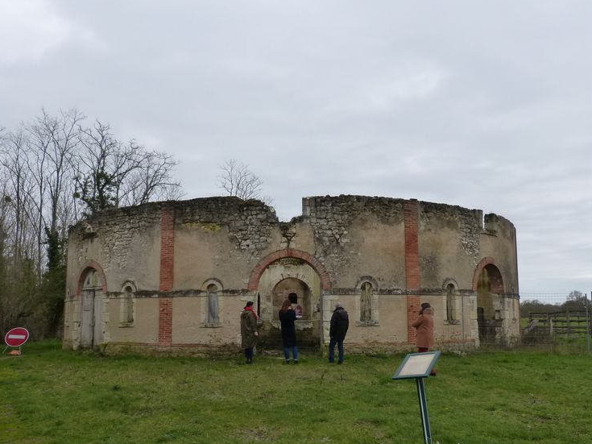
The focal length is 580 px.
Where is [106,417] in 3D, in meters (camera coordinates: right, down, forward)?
(-2.89, 2.97, 8.86)

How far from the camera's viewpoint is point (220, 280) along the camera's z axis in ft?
54.8

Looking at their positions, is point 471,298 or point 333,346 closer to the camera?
point 333,346

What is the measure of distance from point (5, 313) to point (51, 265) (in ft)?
9.85

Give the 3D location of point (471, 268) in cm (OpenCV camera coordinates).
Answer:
(554, 148, 1835)

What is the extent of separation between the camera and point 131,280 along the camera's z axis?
1755 cm

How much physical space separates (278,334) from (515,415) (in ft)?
47.9

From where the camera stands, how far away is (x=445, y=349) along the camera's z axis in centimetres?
1702

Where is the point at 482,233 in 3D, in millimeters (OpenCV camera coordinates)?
(6044, 371, 18908)

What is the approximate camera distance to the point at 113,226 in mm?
18359

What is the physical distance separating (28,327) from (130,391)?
20526mm

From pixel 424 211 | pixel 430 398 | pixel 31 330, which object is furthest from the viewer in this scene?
pixel 31 330

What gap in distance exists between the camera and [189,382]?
39.3 ft

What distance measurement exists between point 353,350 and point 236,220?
16.4ft

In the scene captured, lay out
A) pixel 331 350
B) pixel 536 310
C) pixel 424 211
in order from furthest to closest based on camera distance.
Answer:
1. pixel 536 310
2. pixel 424 211
3. pixel 331 350

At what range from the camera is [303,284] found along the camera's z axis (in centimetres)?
2715

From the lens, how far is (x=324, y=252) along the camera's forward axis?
55.0 ft

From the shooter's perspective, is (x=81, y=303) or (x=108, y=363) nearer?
(x=108, y=363)

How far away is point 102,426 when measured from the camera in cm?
831

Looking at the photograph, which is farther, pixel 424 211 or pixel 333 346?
pixel 424 211

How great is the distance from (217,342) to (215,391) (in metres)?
5.54

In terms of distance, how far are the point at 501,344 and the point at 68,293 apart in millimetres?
14687

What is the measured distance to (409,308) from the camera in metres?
16.8
